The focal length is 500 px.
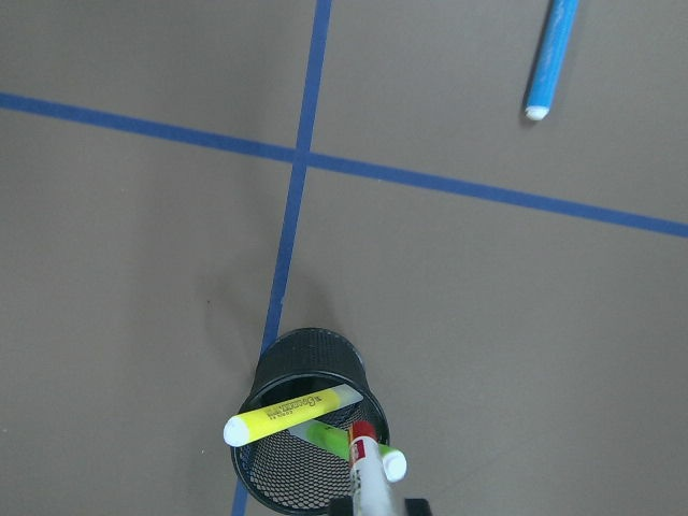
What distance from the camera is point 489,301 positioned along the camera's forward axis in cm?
37.6

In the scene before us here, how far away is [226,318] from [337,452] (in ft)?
0.45

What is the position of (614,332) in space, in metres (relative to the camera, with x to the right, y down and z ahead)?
(0.209, 0.056, 0.386)

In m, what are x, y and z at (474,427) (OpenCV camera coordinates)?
(0.102, 0.131, 0.391)

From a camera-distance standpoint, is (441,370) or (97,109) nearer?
(97,109)

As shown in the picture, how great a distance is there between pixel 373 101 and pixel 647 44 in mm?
200

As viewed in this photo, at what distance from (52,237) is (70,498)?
0.20 metres

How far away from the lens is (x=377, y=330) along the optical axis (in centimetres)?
37.4

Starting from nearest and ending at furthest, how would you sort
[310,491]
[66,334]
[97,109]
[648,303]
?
[310,491] < [97,109] < [66,334] < [648,303]

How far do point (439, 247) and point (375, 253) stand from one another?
4.7 centimetres

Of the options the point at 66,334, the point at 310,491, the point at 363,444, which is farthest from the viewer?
the point at 66,334

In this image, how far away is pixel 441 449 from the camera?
39.2cm

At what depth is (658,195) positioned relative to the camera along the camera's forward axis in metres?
0.37

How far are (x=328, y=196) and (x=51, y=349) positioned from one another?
23.0 cm

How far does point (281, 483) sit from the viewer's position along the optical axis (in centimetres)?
30.7

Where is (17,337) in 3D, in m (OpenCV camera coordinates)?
(-0.235, 0.055, 0.357)

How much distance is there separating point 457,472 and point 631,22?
35.8 centimetres

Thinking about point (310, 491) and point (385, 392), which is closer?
point (310, 491)

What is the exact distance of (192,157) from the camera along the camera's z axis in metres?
0.35

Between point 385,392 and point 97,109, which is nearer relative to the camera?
point 97,109

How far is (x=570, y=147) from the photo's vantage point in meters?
0.36

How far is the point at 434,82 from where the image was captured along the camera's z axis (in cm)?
34.8

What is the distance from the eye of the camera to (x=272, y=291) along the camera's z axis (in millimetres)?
365
